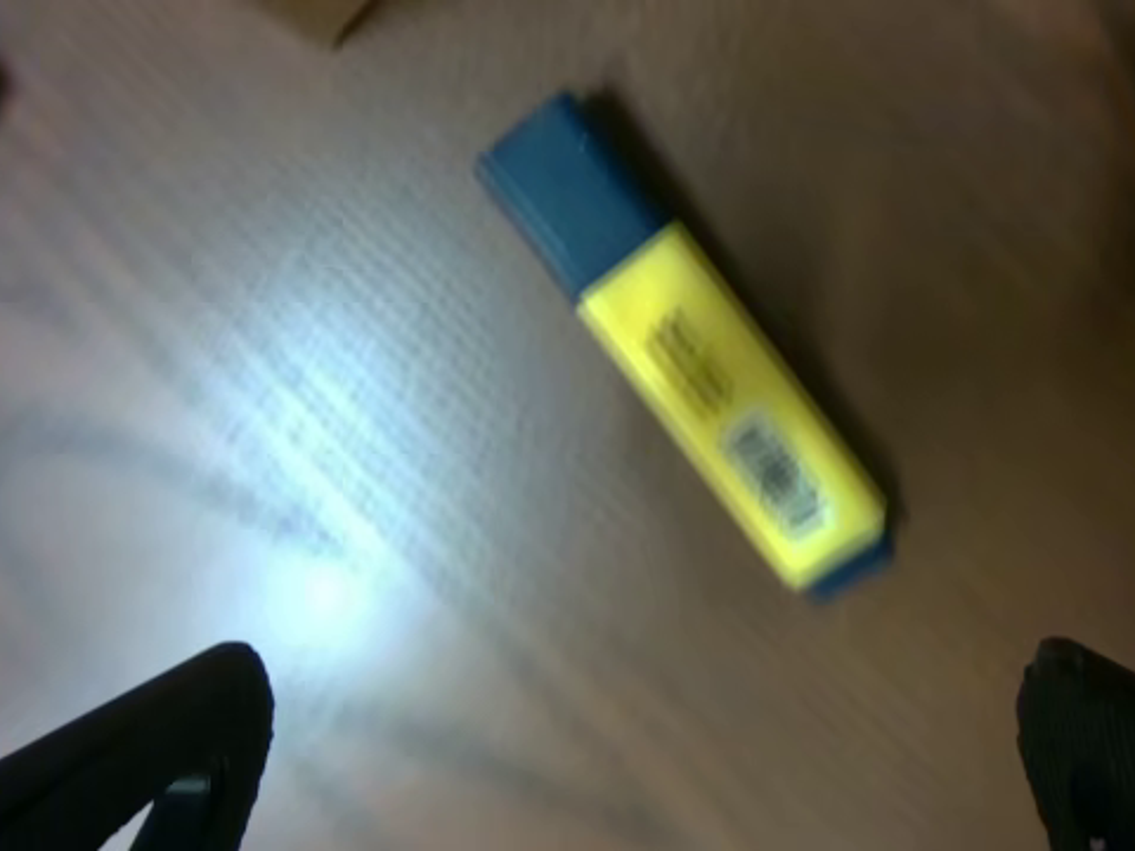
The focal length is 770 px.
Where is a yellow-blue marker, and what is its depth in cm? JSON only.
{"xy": [663, 315], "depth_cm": 15.4}
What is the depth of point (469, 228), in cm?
16.3
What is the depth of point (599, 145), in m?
0.151
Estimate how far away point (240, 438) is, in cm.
17.6
